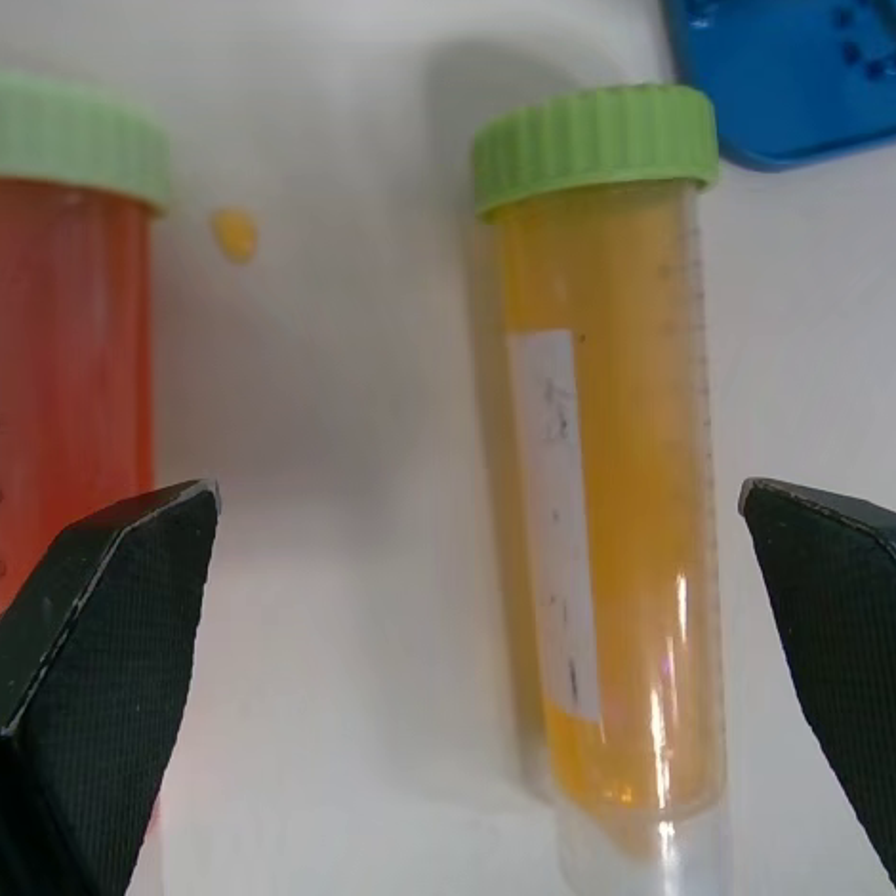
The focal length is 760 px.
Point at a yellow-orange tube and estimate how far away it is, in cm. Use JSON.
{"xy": [616, 496], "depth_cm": 11.0}
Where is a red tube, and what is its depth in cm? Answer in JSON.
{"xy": [39, 380], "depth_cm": 10.0}
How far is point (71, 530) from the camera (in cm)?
7.6
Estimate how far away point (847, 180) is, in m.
0.136
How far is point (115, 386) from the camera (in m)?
0.107
